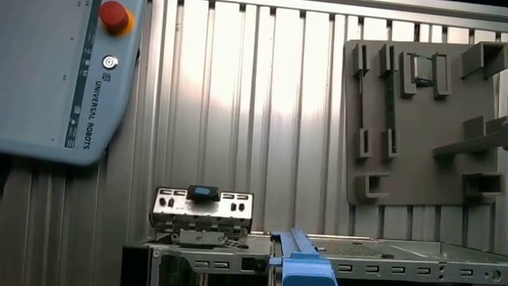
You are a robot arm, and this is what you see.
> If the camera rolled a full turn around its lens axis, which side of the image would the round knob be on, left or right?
left
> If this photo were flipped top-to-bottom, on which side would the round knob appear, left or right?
left
